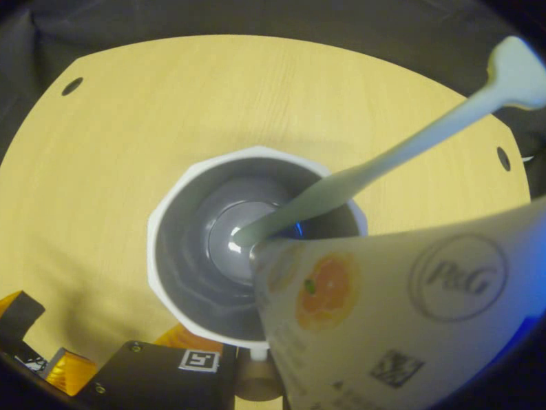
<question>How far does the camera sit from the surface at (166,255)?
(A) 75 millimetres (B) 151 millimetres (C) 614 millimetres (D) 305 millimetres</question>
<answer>A</answer>
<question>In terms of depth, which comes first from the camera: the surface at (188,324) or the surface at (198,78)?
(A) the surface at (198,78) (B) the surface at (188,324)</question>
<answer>B</answer>
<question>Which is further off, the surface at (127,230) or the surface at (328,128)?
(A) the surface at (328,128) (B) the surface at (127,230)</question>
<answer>A</answer>
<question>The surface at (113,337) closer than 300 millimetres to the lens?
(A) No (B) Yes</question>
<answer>B</answer>
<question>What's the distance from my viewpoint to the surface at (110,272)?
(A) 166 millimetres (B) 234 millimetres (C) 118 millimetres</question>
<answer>A</answer>
